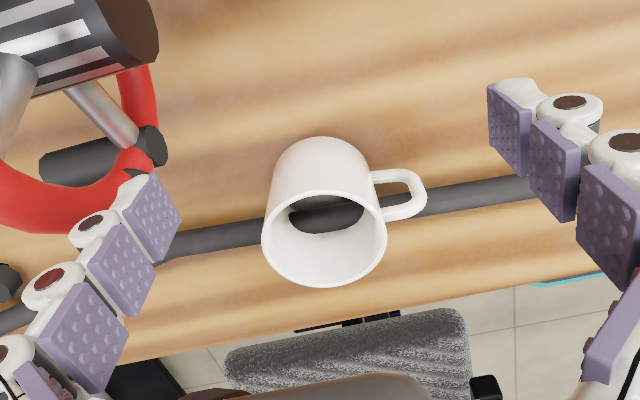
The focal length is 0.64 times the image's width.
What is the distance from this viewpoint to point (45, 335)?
0.303 feet

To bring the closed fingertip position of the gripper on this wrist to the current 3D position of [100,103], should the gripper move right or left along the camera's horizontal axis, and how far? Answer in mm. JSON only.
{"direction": "left", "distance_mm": 98}

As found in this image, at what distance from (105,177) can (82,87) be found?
39 mm

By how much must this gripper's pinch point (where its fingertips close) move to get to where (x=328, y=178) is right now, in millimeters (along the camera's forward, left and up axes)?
(138, -6, 0)

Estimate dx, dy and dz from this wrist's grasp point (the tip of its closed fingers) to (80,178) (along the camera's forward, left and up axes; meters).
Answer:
(0.066, 0.123, -0.004)

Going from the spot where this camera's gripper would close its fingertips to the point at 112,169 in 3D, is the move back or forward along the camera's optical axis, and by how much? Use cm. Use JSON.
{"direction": "forward", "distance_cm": 4.5}

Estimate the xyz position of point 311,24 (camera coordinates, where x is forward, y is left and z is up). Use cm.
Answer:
(30.2, 0.6, 12.7)

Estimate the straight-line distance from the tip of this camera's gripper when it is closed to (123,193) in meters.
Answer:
0.07

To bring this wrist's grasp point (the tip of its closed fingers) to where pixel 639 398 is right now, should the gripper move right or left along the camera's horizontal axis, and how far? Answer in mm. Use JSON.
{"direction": "right", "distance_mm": 42}

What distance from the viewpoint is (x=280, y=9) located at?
296 millimetres

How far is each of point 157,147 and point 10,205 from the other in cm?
9.5

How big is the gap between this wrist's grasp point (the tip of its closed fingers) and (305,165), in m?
0.16

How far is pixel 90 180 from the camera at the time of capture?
21.7 cm

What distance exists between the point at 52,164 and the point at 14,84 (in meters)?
0.09

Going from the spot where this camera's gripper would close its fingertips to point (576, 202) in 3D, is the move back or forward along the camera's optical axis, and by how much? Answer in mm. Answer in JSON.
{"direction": "back", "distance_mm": 45}

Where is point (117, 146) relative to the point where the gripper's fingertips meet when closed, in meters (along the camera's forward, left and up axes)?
(0.058, 0.100, 0.011)

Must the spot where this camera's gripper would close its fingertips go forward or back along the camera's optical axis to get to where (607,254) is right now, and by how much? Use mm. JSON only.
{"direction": "back", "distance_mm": 60}

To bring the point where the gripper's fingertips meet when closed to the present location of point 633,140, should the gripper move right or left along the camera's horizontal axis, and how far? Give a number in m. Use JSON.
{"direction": "right", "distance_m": 0.067}

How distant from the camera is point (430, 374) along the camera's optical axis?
0.86 metres

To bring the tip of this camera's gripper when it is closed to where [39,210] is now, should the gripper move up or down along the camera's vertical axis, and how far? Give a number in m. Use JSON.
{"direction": "down", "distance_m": 0.019}
